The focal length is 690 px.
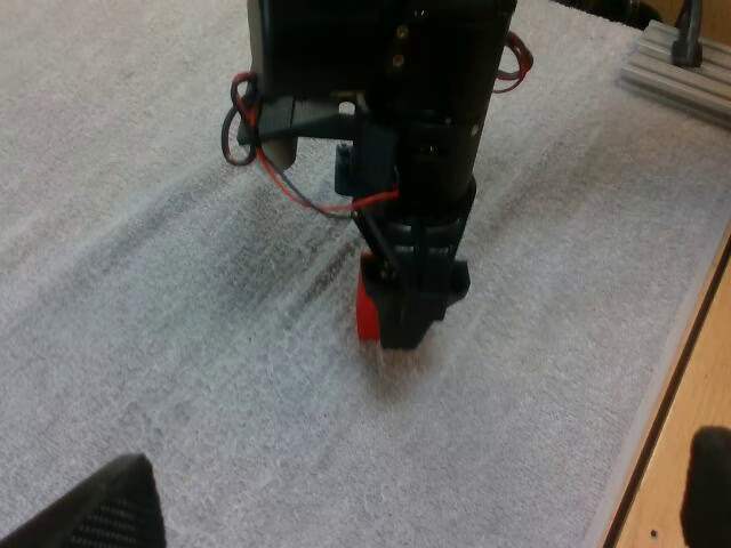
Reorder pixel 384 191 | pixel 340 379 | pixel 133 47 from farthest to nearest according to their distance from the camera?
pixel 133 47 → pixel 340 379 → pixel 384 191

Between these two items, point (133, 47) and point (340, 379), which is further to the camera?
point (133, 47)

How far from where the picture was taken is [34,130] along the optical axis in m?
0.47

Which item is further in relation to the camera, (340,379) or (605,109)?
(605,109)

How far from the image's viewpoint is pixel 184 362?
14.81 inches

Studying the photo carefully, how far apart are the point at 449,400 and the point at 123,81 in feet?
1.08

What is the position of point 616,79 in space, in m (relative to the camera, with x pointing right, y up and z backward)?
(0.187, 0.164, -0.554)

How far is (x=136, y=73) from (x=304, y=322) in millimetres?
247

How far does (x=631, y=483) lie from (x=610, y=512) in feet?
0.07

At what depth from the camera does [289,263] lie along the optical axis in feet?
1.39

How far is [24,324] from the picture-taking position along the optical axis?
0.38 m

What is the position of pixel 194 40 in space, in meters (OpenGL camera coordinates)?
(-0.142, 0.189, -0.537)

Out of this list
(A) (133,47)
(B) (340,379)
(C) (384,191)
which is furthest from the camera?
(A) (133,47)

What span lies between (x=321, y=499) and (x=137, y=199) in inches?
8.86

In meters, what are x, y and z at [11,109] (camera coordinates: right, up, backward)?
(-0.252, 0.121, -0.479)

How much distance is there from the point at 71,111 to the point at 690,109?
0.45m

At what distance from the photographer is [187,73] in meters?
0.51

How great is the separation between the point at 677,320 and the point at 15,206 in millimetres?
407

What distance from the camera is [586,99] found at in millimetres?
536

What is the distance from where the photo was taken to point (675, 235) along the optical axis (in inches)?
18.01

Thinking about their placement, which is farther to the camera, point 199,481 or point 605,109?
point 605,109

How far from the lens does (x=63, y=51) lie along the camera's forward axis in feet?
1.70

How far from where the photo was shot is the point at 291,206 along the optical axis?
450mm
